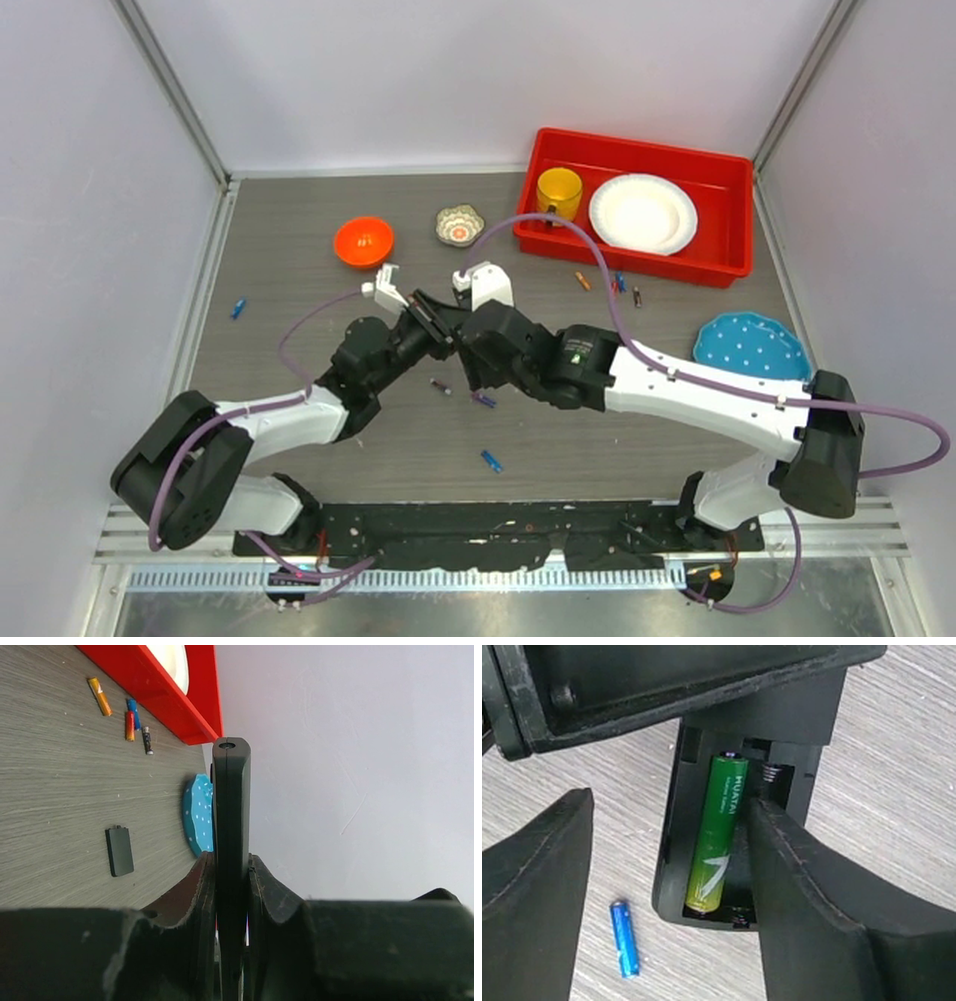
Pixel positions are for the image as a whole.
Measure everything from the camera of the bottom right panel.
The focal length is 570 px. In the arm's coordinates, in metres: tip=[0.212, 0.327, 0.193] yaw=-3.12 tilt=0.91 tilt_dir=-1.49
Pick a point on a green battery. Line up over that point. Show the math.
Green battery: at (717, 835)
Going straight down, the gripper lands at: (667, 809)
Offset right in the picture: about 0.013 m
Offset up in the picture: about -0.006 m
Picture right, in the arm's axes = (cos(yaw), sin(yaw)) = (cos(-3.12), sin(-3.12)) = (-1.000, -0.022)
Picture up, in the arm's axes = (-sin(yaw), cos(yaw)) = (0.022, -1.000)
Move = offset right * picture right + offset up * picture up = 0.013 * (-1.000, -0.022) + (-0.006) * (0.022, -1.000) = (-0.013, 0.006) m
Goal = tip + move = (0.212, 0.327) + (-0.013, 0.006) = (0.199, 0.333) m
Distance to move = sqrt((-0.013)^2 + 0.006^2) = 0.014 m
Lined up to begin with (within 0.02 m)? 0.014 < 0.02, so yes
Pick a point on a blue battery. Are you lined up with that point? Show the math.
Blue battery: at (627, 938)
Going straight down, the gripper lands at: (667, 809)
Offset right in the picture: about -0.040 m
Offset up in the picture: about -0.088 m
Picture right, in the arm's axes = (cos(yaw), sin(yaw)) = (cos(-3.12), sin(-3.12)) = (-1.000, -0.022)
Picture up, in the arm's axes = (-sin(yaw), cos(yaw)) = (0.022, -1.000)
Move = offset right * picture right + offset up * picture up = -0.040 * (-1.000, -0.022) + (-0.088) * (0.022, -1.000) = (0.038, 0.089) m
Goal = tip + move = (0.212, 0.327) + (0.038, 0.089) = (0.250, 0.416) m
Distance to move = sqrt(0.038^2 + 0.089^2) = 0.097 m
Lined up (within 0.02 m)? 0.097 >= 0.02, so no
